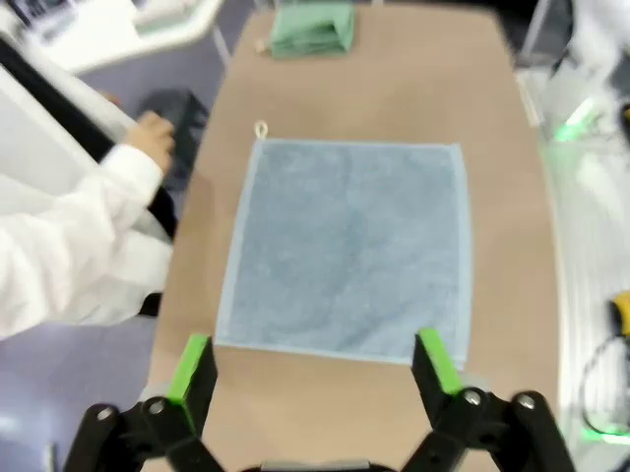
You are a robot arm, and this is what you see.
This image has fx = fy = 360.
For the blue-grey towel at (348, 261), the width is 34.9 cm.
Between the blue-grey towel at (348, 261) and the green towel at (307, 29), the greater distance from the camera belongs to the green towel.
